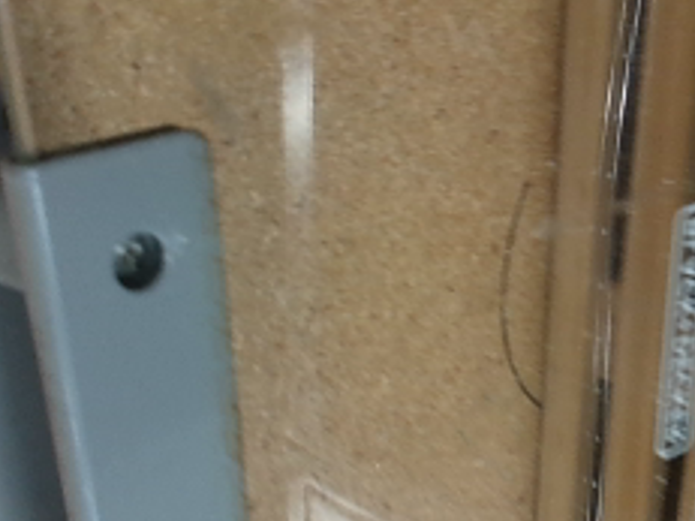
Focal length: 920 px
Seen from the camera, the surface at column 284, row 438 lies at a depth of 21.7 cm.
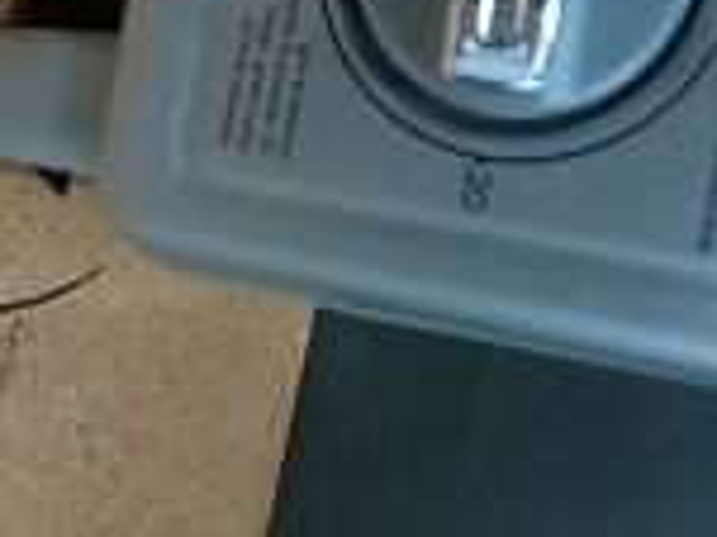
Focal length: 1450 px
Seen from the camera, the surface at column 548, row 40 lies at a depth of 13.5 cm.
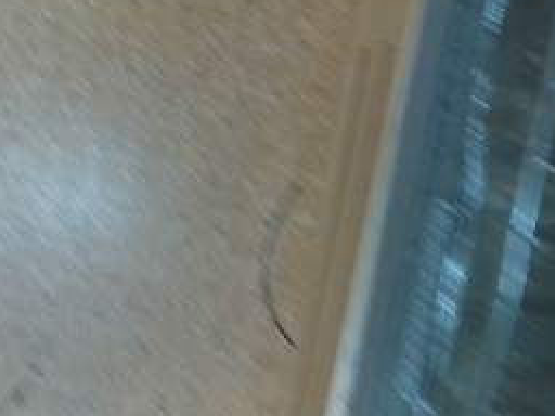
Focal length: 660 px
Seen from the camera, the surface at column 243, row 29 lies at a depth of 26.7 cm.
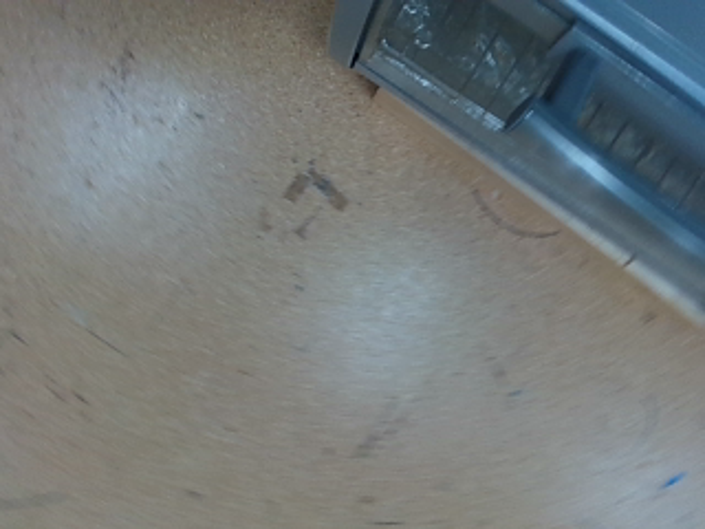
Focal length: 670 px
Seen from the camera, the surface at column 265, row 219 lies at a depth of 51.1 cm.
